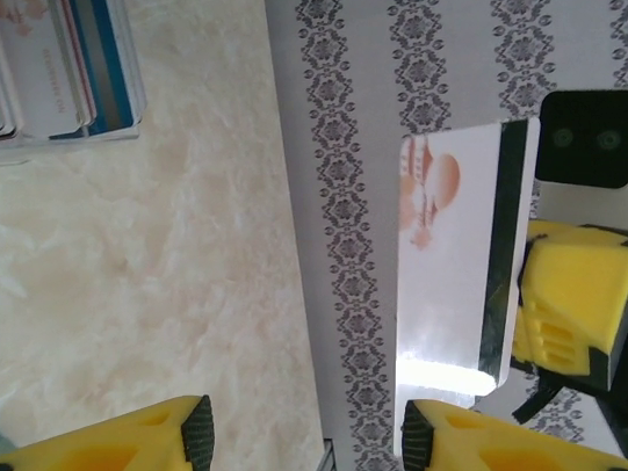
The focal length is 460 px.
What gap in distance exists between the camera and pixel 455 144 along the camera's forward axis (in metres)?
0.11

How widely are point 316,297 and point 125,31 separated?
548mm

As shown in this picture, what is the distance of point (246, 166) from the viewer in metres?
0.55

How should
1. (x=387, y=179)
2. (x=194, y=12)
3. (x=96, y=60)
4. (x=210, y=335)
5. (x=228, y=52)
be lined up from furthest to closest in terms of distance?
(x=387, y=179) > (x=228, y=52) > (x=194, y=12) > (x=210, y=335) > (x=96, y=60)

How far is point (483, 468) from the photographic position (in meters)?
0.06

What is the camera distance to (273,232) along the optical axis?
60.5cm

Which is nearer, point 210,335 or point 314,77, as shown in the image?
point 210,335

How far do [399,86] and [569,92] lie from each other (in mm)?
488

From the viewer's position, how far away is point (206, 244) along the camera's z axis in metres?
0.43

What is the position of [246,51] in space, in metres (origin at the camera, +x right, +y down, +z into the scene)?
(-0.086, -0.233, 0.585)

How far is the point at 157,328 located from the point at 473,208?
0.964 ft

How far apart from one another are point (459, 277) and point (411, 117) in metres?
0.58

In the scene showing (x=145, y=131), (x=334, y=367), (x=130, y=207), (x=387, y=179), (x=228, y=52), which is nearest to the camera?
(x=130, y=207)

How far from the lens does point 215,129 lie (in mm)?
479

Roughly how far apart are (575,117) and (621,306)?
0.320 feet

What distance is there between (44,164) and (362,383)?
58.2 cm

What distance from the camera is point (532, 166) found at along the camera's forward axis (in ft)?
0.41

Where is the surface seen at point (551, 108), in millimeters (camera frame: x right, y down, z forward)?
(106, -57, 207)

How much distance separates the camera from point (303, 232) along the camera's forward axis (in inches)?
28.25

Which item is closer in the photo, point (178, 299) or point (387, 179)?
point (178, 299)

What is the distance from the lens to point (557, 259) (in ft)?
0.46

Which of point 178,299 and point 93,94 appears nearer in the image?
point 93,94

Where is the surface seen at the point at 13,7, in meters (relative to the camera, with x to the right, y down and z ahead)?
(-0.126, -0.096, 0.191)
